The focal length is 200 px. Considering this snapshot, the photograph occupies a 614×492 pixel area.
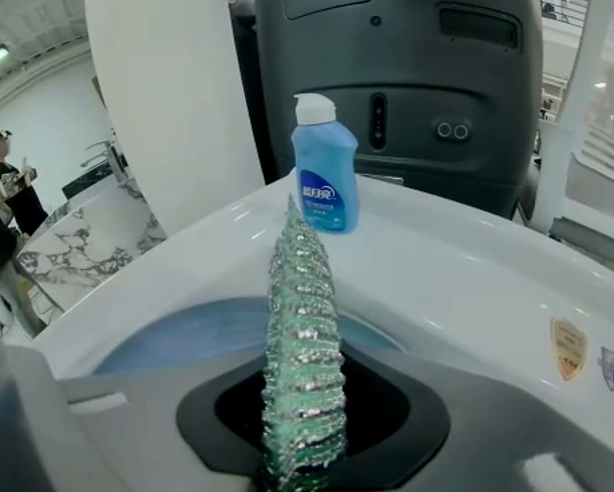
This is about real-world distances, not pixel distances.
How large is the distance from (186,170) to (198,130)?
2.93 inches

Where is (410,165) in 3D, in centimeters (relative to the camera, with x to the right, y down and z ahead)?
(17.1, -13.6, 29.7)

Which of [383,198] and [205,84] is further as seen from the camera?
[205,84]

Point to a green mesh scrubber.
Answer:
[298,349]

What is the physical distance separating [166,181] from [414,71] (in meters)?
0.43

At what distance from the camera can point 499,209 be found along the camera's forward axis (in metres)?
0.27

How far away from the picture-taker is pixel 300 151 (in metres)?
0.15

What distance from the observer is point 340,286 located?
0.485 feet

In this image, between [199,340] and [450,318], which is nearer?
[450,318]

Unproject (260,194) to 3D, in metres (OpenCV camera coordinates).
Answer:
(-0.056, -0.061, 0.232)

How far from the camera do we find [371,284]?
0.14 metres

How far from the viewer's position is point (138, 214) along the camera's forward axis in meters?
0.51

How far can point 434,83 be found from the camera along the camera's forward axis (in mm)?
205

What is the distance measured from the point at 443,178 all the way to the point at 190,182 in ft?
1.46

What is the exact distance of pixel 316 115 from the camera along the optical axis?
126mm

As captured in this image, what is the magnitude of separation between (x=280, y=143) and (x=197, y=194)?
20.2cm

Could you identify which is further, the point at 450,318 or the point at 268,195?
the point at 268,195

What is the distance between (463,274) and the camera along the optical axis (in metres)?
0.12

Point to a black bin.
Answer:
(385, 54)
